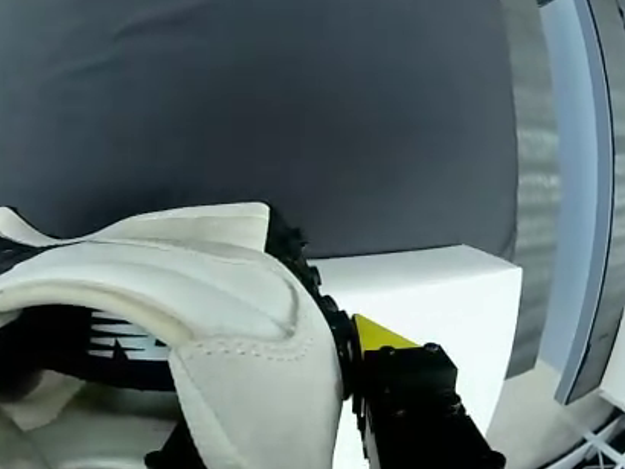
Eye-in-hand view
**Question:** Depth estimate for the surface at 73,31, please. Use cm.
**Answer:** 33.5 cm

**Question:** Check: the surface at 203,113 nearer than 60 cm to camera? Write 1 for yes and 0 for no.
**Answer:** 1

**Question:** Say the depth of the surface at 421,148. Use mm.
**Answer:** 434 mm

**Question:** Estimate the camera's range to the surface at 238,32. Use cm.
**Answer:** 37.5 cm

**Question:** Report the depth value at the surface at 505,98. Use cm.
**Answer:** 43.5 cm

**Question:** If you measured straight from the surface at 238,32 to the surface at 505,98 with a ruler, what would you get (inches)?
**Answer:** 17.3 in

